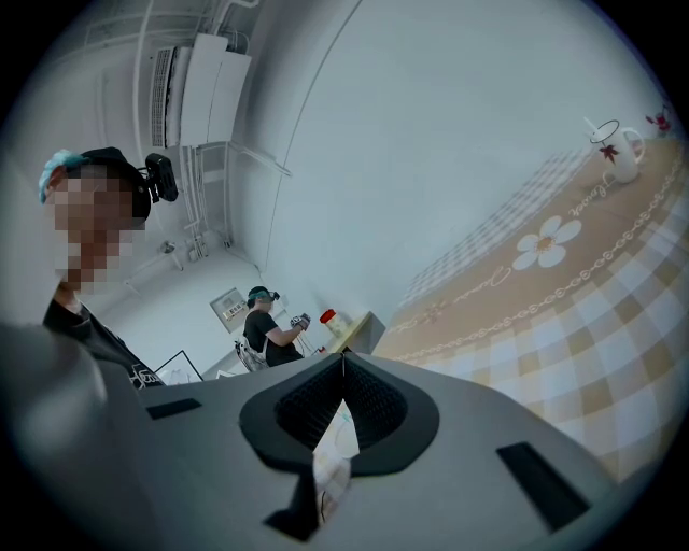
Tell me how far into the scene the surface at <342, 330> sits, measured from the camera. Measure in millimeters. 1257 millimeters
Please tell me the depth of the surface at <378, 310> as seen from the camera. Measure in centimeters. 116 centimeters
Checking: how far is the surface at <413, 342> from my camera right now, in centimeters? 40 centimeters
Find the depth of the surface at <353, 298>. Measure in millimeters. 1228 millimeters
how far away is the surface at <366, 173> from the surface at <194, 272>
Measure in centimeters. 199 centimeters
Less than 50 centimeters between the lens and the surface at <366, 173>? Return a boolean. false
